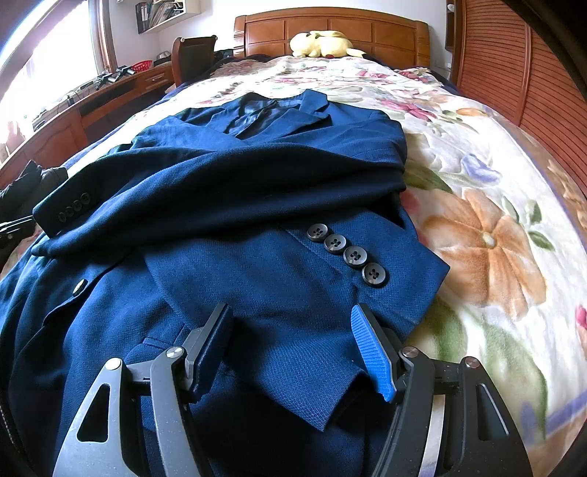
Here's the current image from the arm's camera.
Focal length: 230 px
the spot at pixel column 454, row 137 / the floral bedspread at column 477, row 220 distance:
26.2 centimetres
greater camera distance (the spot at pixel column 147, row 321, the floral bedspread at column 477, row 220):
The floral bedspread at column 477, row 220
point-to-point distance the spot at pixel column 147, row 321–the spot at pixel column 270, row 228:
9.7 centimetres
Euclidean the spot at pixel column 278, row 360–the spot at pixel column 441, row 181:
26.2 centimetres
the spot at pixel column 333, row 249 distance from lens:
13.1 centimetres
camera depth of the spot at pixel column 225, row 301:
11.2 centimetres
